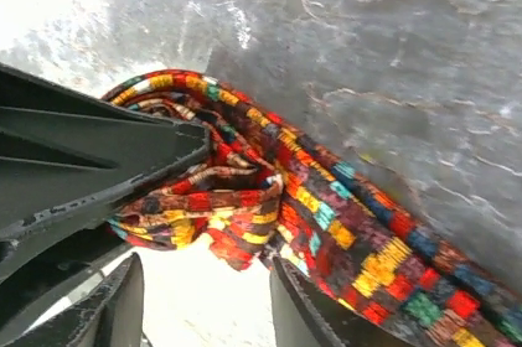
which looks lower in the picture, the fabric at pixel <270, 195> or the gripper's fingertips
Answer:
the gripper's fingertips
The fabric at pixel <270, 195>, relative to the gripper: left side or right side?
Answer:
right
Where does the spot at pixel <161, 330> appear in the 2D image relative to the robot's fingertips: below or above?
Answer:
below
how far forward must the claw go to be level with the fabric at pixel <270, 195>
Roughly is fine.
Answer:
approximately 2cm
